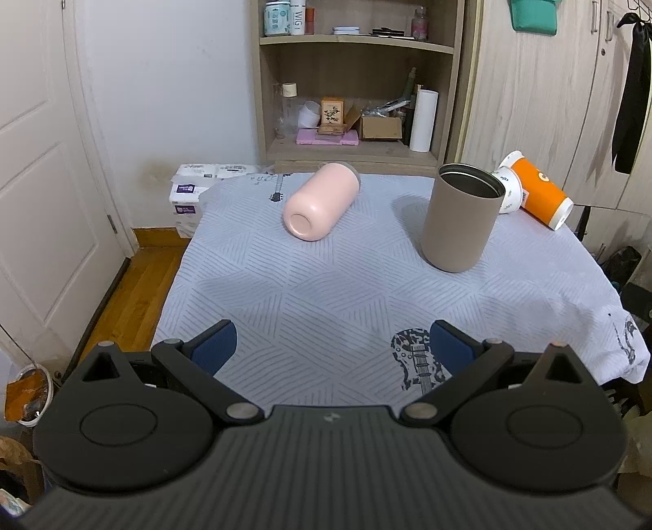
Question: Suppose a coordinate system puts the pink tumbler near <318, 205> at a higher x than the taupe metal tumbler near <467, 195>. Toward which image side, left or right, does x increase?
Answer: left

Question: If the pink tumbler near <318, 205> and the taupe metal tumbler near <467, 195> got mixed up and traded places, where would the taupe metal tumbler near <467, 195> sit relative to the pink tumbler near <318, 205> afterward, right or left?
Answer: left

